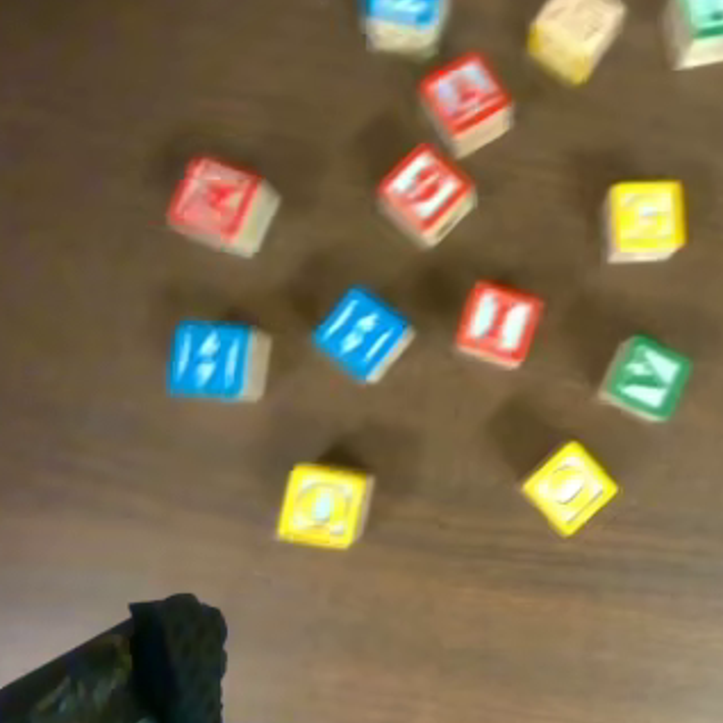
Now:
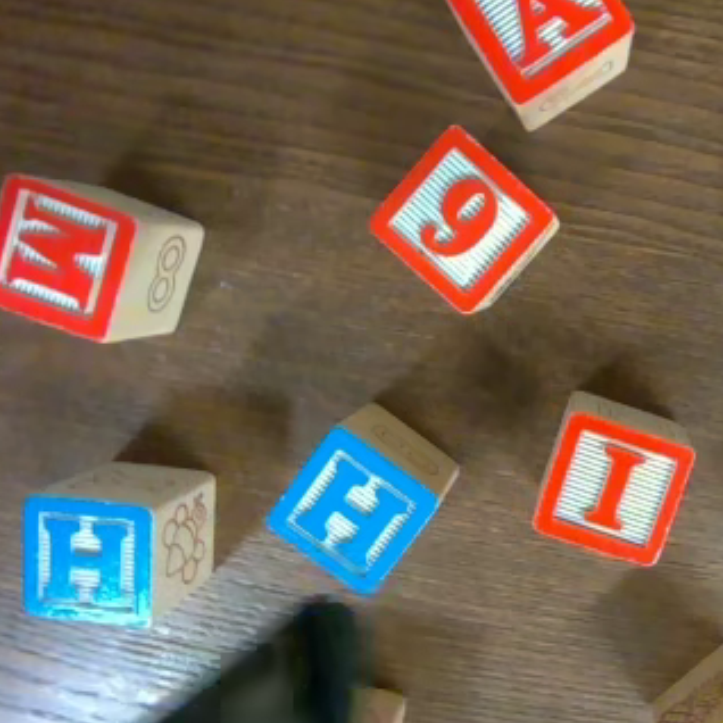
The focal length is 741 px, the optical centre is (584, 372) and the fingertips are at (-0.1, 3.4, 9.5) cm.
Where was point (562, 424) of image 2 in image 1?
[473, 290]
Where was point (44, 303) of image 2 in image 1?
[201, 225]
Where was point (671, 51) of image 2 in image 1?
[533, 122]
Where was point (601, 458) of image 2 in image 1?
[493, 303]
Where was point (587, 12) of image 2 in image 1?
[489, 95]
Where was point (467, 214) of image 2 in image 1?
[427, 183]
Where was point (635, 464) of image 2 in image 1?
[511, 307]
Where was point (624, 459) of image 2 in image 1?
[505, 304]
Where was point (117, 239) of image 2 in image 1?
[247, 190]
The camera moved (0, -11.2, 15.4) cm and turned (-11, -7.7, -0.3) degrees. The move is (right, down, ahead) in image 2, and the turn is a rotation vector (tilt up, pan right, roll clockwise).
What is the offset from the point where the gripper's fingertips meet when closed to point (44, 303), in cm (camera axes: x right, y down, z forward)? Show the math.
Same point in image 1: (201, 225)
Lens distortion: small
Corrected for the turn = (201, 225) rotated by (11, 7.7, 0.3) degrees = (303, 81)
Parallax in x = 303 − 44 = 259 px
Pixels from centre = 303 − 584 = -281 px
Depth = (focal length × move right − pixels from centre × move ahead) ÷ parallax = (741 × 0 − (-281) × 15.4) ÷ 259 = (0 − (-4327.4)) ÷ 259 = 4327.4 ÷ 259 = 16.7 cm
Right of the camera = (x − centre x) × depth ÷ focal length = (44 − 584) × 16.7 ÷ 741 = -12.2 cm
Down from the camera = (y − centre y) × depth ÷ focal length = (303 − 372) × 16.7 ÷ 741 = -1.6 cm
Offset = (right, down, depth) − fingertips = (-12.2, -1.6, 16.7) − (-0.1, 3.4, 9.5) = (-12.1, -5.0, 7.2) cm
Between the fingers? no
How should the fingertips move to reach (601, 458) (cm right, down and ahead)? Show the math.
Same point in image 1: (493, 303)
Lens distortion: small
Corrected for the turn = (493, 303) rotated by (11, 7.7, 0.3) degrees = (593, 156)
Parallax in y = 156 − 458 = -302 px
Pixels from centre = 156 − 372 = -216 px
Depth = (focal length × move down − pixels from centre × move ahead) ÷ parallax = (741 × (-11.2) − (-216) × 15.4) ÷ (-302) = (-8299.2 − (-3326.4)) ÷ (-302) = -4972.8 ÷ (-302) = 16.5 cm
Right of the camera = (x − centre x) × depth ÷ focal length = (601 − 584) × 16.5 ÷ 741 = 0.4 cm
Down from the camera = (y − centre y) × depth ÷ focal length = (458 − 372) × 16.5 ÷ 741 = 1.9 cm
Offset = (right, down, depth) − fingertips = (0.4, 1.9, 16.5) − (-0.1, 3.4, 9.5) = (0.5, -1.5, 7.0) cm
Between the fingers? no
